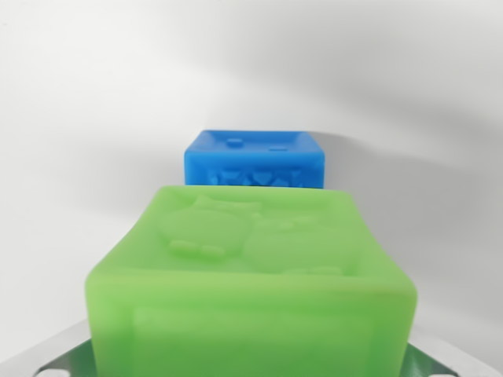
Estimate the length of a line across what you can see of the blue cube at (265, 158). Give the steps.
True size ≈ 5.3 cm
Opposite edges: (185, 156), (324, 160)
Apparent size = √((324 - 185)² + (160 - 156)²) = 139 px
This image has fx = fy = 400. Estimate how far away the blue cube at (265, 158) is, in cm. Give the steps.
Distance from the camera = focal length × true size / apparent size = 400 × 5.3 / 139 = 15.3 cm
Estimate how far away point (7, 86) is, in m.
0.194
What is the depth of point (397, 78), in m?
0.191
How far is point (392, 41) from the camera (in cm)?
18.7
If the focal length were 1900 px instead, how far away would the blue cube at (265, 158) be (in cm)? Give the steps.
Distance from the camera = focal length × true size / apparent size = 1900 × 5.3 / 139 = 72.4 cm
